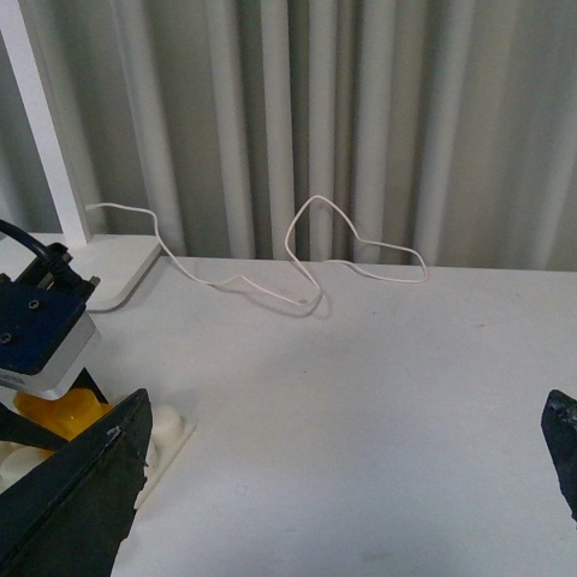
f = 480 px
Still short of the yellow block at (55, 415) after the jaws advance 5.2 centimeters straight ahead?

yes

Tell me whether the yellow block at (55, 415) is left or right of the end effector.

I'd say left.

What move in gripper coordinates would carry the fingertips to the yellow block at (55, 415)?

Move 14.9 centimeters to the left, 12.9 centimeters down and 12.7 centimeters forward.

